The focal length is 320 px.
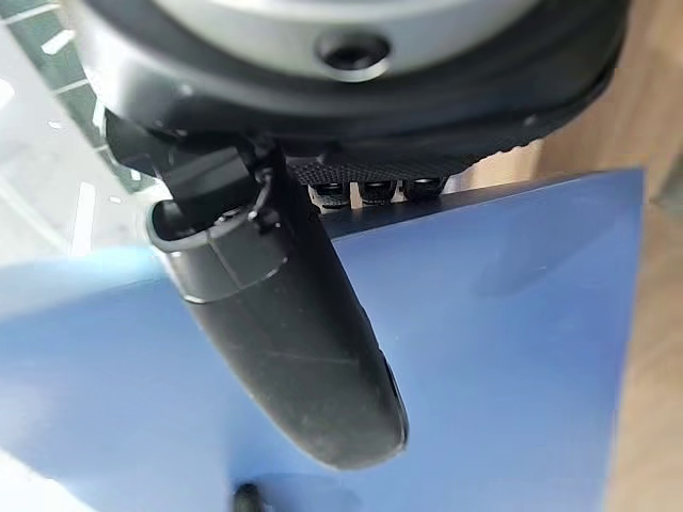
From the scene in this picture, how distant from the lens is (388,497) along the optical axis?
20.4 cm

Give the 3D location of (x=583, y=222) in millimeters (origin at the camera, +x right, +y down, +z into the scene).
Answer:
(97, -18, 131)

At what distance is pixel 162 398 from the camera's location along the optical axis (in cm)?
16.3

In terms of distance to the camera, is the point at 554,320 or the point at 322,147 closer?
the point at 322,147

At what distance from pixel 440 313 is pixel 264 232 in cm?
10.7

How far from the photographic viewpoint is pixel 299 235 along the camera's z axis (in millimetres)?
64

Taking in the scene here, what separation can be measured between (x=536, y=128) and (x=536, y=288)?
0.357 feet

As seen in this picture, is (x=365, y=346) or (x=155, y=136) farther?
(x=365, y=346)

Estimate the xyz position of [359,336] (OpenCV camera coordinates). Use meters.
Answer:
(0.005, 0.017, 0.080)

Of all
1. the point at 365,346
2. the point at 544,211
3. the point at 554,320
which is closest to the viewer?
the point at 365,346

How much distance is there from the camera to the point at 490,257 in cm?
13.5

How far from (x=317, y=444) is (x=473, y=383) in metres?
0.110

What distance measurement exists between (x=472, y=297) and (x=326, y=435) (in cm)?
9.0

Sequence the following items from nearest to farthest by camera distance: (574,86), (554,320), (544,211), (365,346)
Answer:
(574,86), (365,346), (544,211), (554,320)

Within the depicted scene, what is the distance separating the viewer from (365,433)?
0.288ft

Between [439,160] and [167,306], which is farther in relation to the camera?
[167,306]

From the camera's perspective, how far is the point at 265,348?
7.0cm

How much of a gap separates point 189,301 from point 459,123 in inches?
2.36

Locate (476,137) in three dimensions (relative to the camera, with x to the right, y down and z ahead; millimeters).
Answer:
(25, -24, 61)

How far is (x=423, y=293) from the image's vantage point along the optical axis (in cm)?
13.8

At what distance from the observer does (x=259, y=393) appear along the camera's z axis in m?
0.076

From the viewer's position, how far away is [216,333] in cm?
6.7
